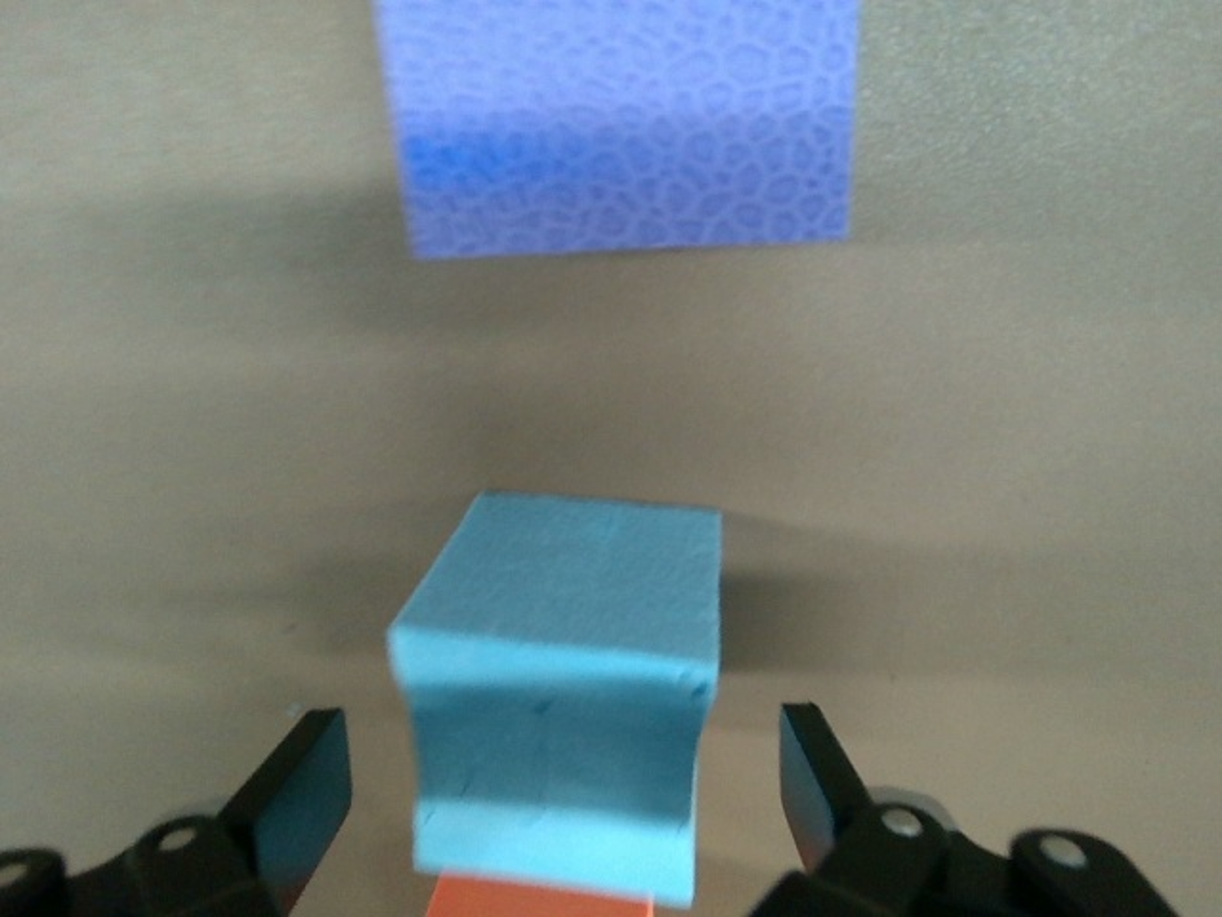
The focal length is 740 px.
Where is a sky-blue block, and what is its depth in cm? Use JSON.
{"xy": [558, 639], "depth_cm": 13.7}
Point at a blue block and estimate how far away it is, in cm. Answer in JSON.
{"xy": [566, 125], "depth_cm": 14.8}
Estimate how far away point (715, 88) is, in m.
0.143
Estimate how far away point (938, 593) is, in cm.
18.1
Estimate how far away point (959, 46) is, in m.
0.136
